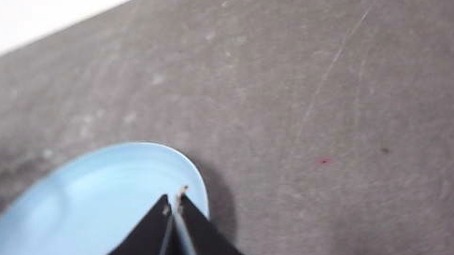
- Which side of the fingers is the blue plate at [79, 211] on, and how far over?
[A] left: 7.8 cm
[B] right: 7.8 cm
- [A] left: 7.8 cm
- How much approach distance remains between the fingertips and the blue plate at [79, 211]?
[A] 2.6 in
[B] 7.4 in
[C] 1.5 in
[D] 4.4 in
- [B] 7.4 in
